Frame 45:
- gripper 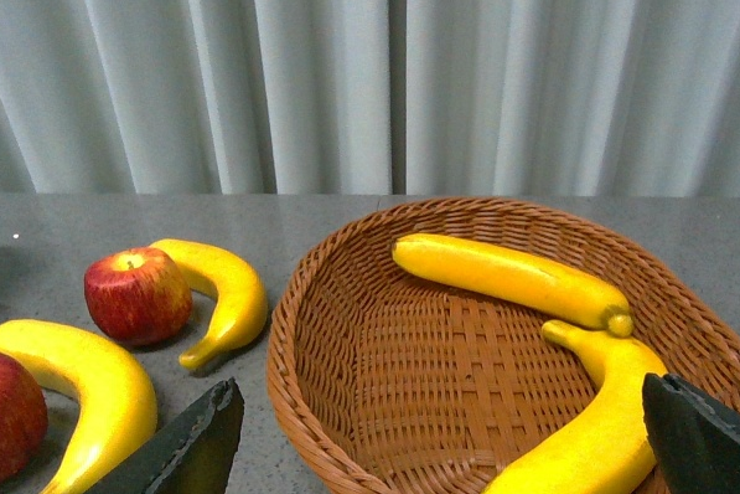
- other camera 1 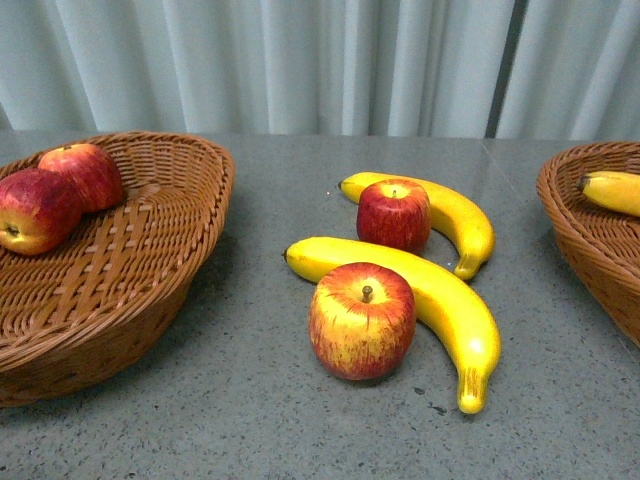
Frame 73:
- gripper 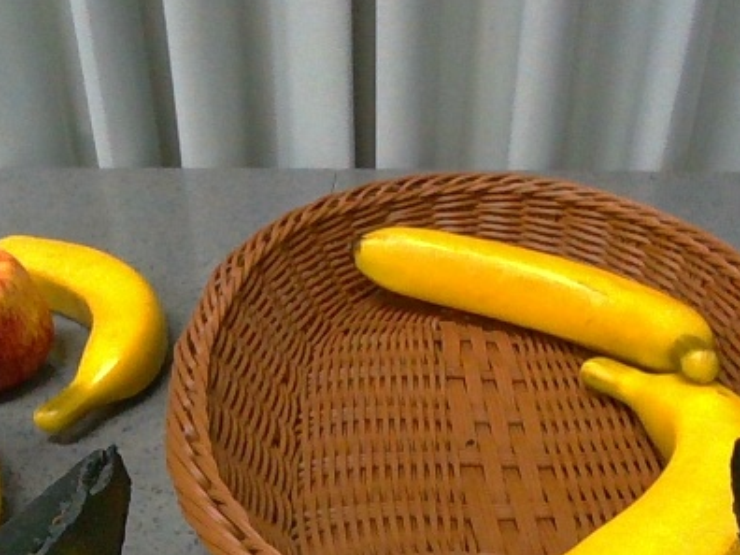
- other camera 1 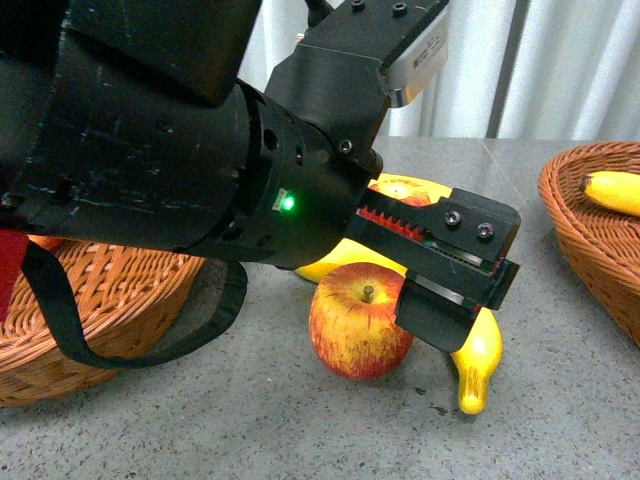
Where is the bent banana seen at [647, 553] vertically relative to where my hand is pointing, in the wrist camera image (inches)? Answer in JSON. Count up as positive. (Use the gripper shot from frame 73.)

{"up_in": -4.1}

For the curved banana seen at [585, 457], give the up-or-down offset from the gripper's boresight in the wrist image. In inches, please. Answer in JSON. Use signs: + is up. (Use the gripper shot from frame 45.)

{"up_in": -4.2}

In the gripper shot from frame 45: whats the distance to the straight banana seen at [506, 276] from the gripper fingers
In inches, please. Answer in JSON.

{"value_in": 11.3}

